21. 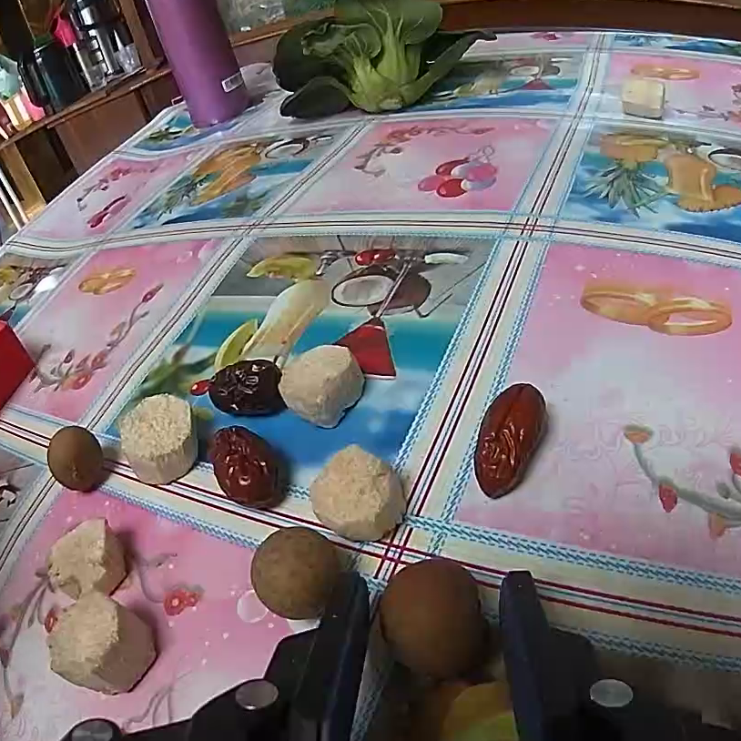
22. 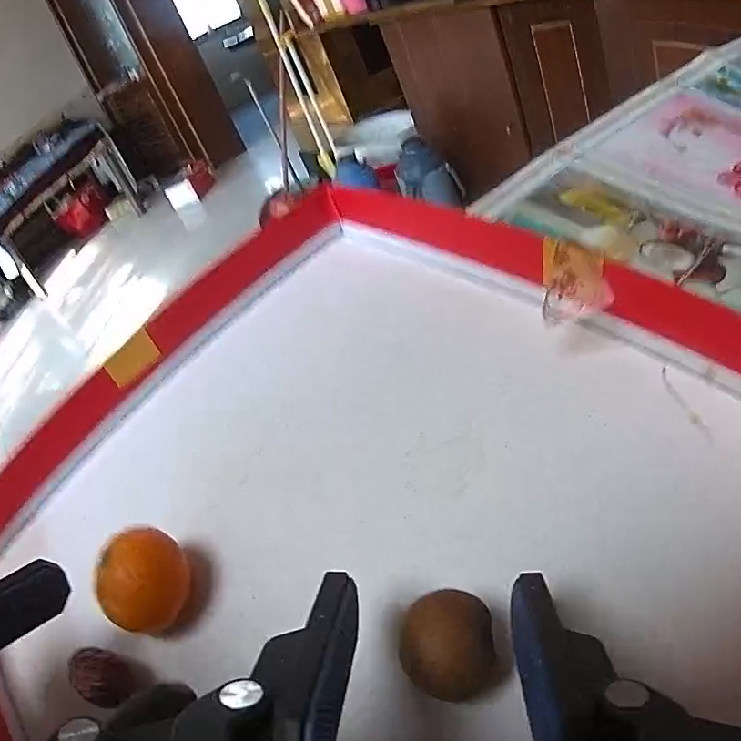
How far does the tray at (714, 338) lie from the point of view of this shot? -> Roughly 15.5 cm.
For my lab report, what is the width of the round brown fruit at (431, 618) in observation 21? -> Roughly 2.1 cm.
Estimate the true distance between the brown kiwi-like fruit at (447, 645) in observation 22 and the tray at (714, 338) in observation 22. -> Roughly 12.0 cm.
